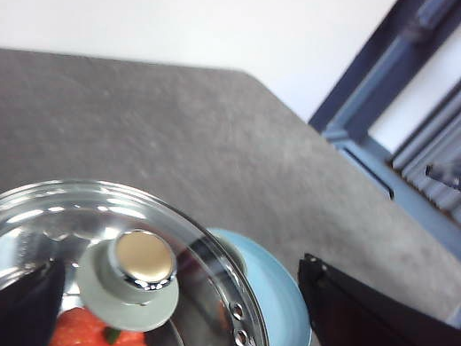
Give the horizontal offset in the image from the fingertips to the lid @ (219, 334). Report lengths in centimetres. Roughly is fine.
3 centimetres to the right or so.
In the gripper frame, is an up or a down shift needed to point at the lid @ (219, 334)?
The gripper should go down.
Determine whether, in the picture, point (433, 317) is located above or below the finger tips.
Point (433, 317) appears below the finger tips in the picture.
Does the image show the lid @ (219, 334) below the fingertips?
Yes.
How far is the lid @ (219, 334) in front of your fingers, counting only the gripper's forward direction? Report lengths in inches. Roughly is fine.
The lid @ (219, 334): 6 inches.
